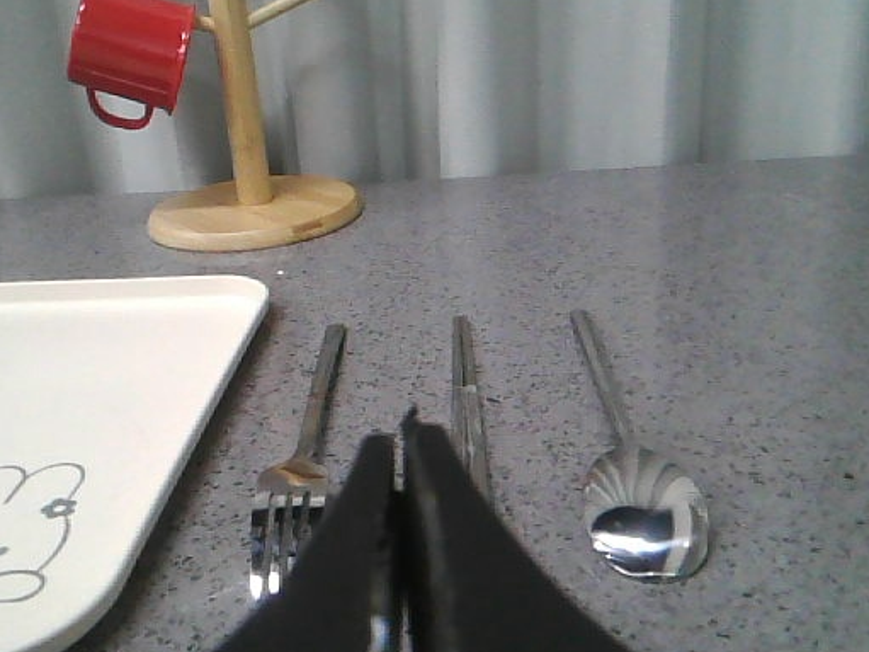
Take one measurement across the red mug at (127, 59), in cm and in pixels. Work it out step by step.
Real span ≈ 6.7 cm
Edges: (70, 45), (182, 73)
Span in the image = √((182 - 70)² + (73 - 45)²) = 115 px
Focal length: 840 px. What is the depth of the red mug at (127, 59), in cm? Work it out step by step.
Distance from the camera = focal length · real span / span in the image = 840 · 6.7 / 115 = 48.9 cm
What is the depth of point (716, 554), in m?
0.25
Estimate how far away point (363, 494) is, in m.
0.09
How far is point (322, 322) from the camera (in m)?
0.42
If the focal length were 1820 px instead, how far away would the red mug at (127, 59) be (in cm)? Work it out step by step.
Distance from the camera = focal length · real span / span in the image = 1820 · 6.7 / 115 = 106.0 cm
